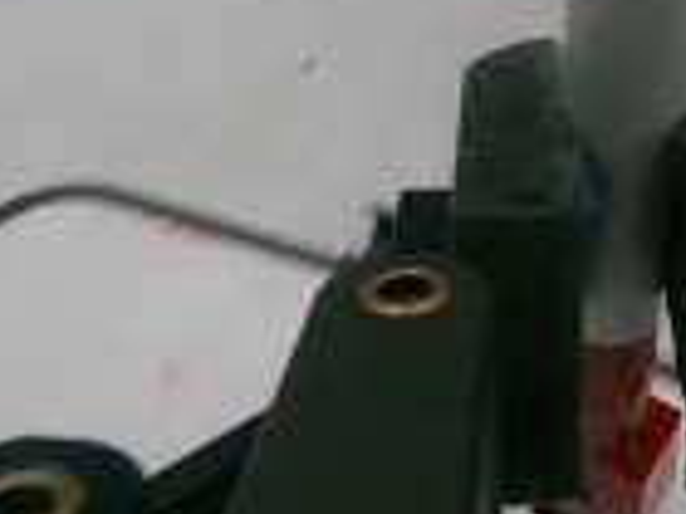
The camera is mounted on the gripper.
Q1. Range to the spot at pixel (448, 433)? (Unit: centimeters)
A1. 6.2 centimeters

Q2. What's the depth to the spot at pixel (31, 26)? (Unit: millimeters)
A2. 248 millimeters

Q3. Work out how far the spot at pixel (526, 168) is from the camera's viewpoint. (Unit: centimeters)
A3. 8.4 centimeters

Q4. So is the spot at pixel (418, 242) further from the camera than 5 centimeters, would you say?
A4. yes

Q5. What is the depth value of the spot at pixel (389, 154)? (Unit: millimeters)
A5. 210 millimeters

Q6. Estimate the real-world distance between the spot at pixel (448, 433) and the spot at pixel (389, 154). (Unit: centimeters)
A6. 15.1 centimeters

